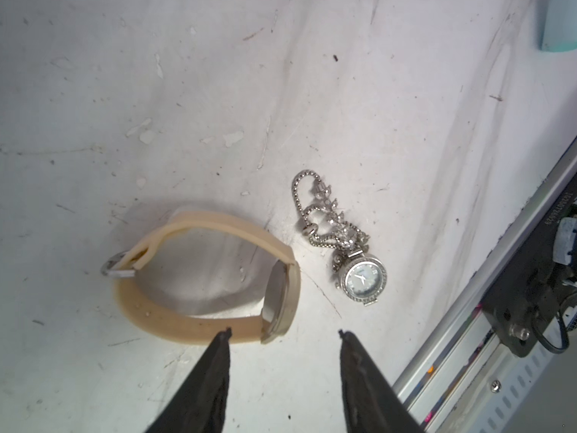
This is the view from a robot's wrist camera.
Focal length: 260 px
How far ahead along the tool axis is the tan-strapped watch located at (174,318) from the TCP in centimeters?
2.1 centimeters
By how much, and which way, is the tan-strapped watch located at (174,318) off to the side of the gripper in centimeters?
5.3 centimeters to the left
